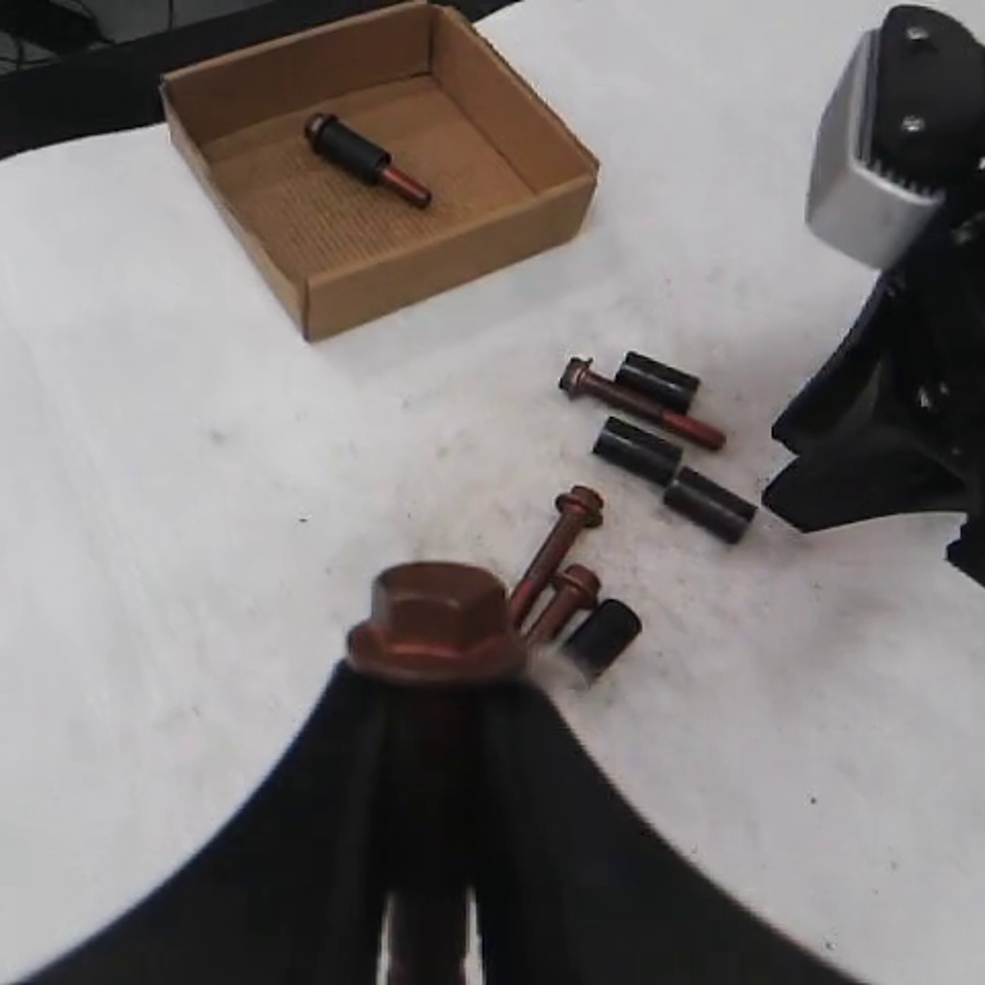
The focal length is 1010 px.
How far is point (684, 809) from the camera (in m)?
0.352
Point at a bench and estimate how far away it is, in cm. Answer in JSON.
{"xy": [64, 516], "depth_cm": 39.9}
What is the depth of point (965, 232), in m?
0.269
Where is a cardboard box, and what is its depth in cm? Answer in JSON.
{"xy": [452, 255], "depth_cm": 45.7}
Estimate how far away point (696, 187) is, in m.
0.533
